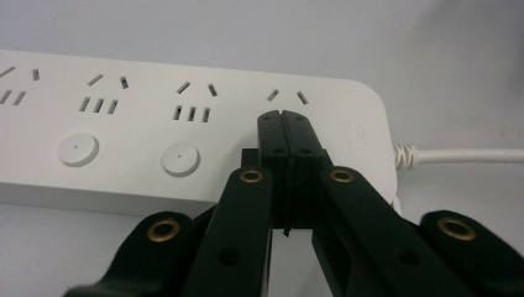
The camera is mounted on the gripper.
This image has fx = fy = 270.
Estimate the round button at column 79, row 145's real width, not how big it looks in the image. I need it in millimeters. Answer: Just about 15 millimetres.
Give me the range from the camera to the round button at column 79, row 145. I need it in millimeters. Answer: 109 millimetres from the camera.
